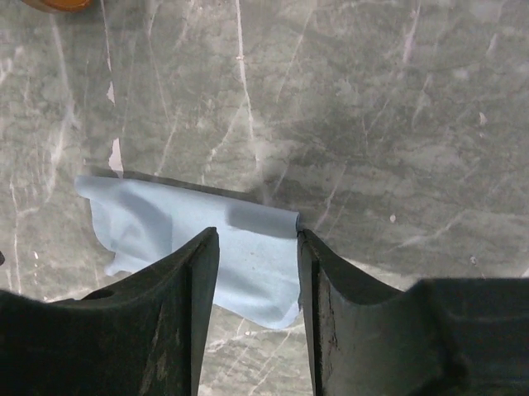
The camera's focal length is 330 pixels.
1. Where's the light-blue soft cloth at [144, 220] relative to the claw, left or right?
Left.
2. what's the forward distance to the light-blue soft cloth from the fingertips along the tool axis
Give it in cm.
2.2 centimetres.
